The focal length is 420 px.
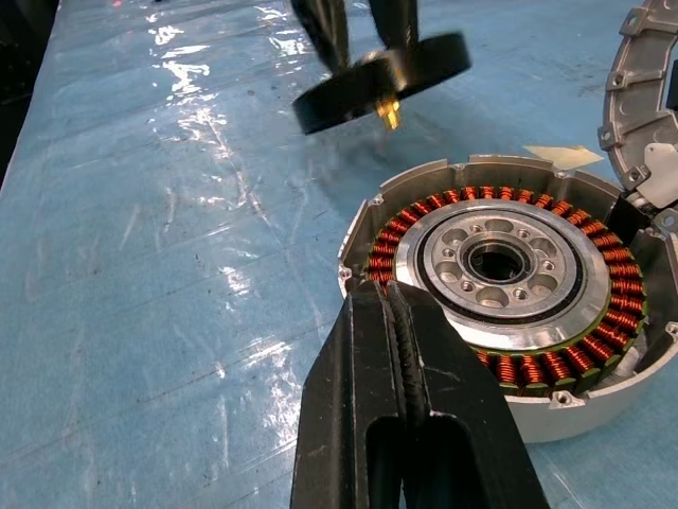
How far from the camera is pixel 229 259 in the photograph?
18.2 centimetres

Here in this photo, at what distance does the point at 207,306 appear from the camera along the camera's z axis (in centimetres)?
16.4

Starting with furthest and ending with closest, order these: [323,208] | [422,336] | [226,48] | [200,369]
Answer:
[226,48] > [323,208] > [200,369] > [422,336]

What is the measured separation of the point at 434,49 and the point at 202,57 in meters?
0.28

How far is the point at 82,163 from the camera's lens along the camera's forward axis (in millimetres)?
260

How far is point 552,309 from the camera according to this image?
0.12 meters

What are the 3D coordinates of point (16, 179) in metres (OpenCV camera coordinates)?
(-0.192, -0.046, 0.254)

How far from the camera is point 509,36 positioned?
0.34 metres

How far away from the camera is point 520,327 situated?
113 mm

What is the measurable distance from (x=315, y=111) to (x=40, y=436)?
0.15 meters

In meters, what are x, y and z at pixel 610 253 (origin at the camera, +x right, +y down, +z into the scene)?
(0.084, 0.000, 0.126)

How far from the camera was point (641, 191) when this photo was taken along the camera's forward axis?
5.14 inches

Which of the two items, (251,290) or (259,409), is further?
(251,290)

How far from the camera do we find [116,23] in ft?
1.61

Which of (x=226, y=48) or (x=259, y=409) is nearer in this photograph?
(x=259, y=409)

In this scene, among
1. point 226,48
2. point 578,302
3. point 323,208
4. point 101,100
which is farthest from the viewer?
point 226,48

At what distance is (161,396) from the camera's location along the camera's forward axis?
0.14 m

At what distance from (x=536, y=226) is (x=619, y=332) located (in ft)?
0.13

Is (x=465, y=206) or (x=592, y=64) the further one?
(x=592, y=64)

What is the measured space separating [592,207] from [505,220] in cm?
3.5

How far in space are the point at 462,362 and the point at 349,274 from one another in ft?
0.23

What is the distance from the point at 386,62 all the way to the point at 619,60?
0.08 m

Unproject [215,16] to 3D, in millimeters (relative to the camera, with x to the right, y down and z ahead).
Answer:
(-129, -264, 462)
